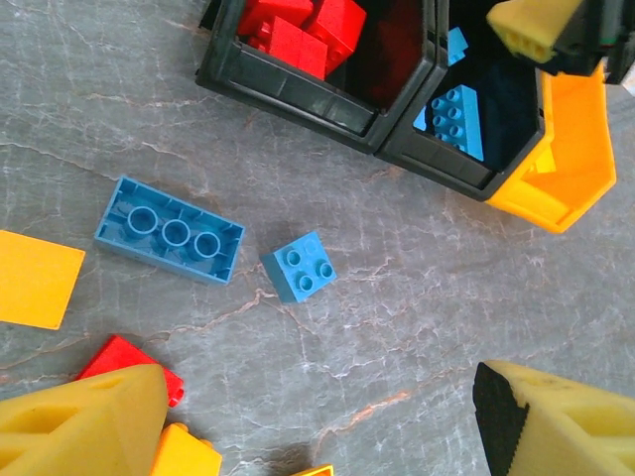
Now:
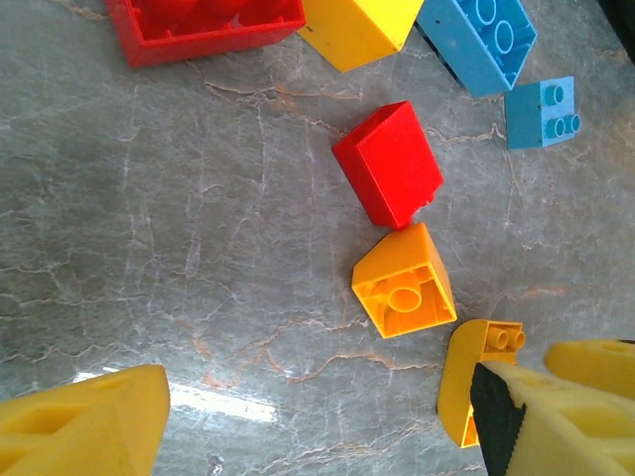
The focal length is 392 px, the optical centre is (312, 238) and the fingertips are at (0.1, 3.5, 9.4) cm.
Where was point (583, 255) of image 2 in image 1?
[421, 351]
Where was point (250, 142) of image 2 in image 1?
out of view
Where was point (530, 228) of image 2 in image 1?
[338, 357]
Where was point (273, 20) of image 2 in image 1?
out of view
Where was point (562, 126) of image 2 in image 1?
[308, 280]
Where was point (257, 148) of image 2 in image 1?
out of view
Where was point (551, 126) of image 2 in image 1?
[297, 284]
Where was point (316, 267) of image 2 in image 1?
out of view
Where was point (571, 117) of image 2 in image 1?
[321, 264]
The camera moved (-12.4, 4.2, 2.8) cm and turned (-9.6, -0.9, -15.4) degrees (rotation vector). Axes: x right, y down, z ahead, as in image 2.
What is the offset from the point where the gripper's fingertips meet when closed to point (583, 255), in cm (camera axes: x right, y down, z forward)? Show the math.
In image 1: (421, 351)
Lens distortion: small
Corrected for the turn = (421, 351) rotated by (9.6, 0.9, 15.4) degrees = (399, 308)
Parallax in x = 399 - 583 = -184 px
Pixels from centre = 399 - 312 = 87 px
Depth = (focal length * move right - pixels from centre * move ahead) / parallax = (392 * (-12.4) - 87 * 2.8) / (-184) = (-4860.8 - 243.6) / (-184) = -5104.4 / (-184) = 27.7 cm
Right of the camera ≈ 19.4 cm
Down from the camera ≈ 1.2 cm
Offset = (right, down, depth) - fingertips = (19.4, 1.2, 27.7) - (0.1, 3.5, 9.4) = (19.3, -2.3, 18.3) cm
Between the fingers? no
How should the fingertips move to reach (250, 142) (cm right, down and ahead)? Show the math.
In image 1: out of view, so can't triangulate
Estimated depth ≈ 13.2 cm
Right of the camera = (x - centre x) * depth / focal length = (250 - 312) * 13.2 / 392 = -2.1 cm
Down from the camera = (y - centre y) * depth / focal length = (142 - 238) * 13.2 / 392 = -3.2 cm
Offset = (right, down, depth) - fingertips = (-2.1, -3.2, 13.2) - (0.1, 3.5, 9.4) = (-2.2, -6.7, 3.8) cm
Between the fingers? no
